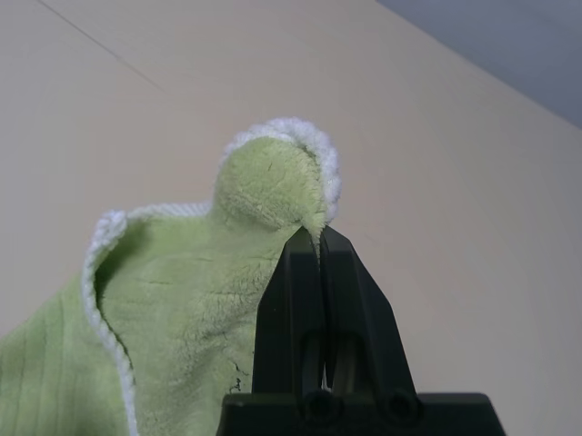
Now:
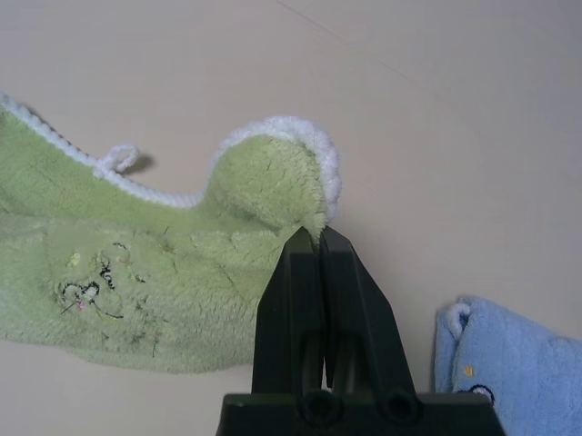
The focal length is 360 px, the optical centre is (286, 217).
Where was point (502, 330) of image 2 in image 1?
out of view
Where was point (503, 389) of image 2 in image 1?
out of view
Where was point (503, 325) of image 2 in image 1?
out of view
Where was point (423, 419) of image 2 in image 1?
on the gripper
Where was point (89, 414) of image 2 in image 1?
out of view
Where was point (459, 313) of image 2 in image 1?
out of view
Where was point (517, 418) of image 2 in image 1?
out of view
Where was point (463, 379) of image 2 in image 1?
out of view
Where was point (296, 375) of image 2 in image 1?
on the gripper
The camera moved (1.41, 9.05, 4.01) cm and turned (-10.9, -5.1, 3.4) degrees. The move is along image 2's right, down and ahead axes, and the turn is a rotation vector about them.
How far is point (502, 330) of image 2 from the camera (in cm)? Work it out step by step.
Match in image 1: out of view, so can't triangulate
Depth by eye ≈ 22.0 cm
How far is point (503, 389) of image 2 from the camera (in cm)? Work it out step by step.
Match in image 1: out of view, so can't triangulate
Depth by eye ≈ 20.0 cm
